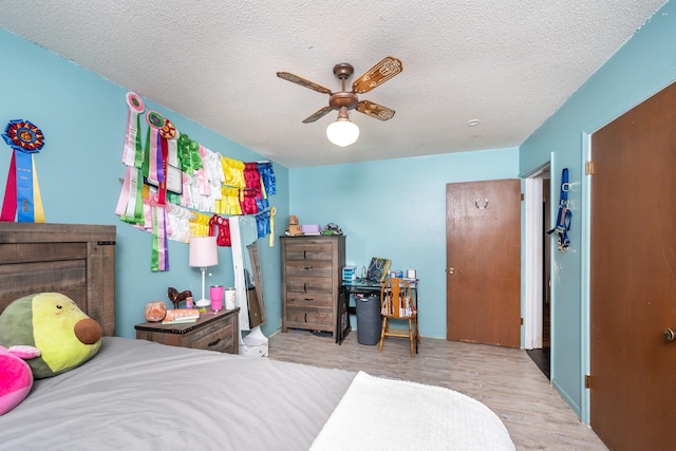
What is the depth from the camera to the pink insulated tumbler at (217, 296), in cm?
243.8
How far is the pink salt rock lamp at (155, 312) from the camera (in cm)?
206.2
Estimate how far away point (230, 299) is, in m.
2.590
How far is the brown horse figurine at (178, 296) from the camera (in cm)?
232.8
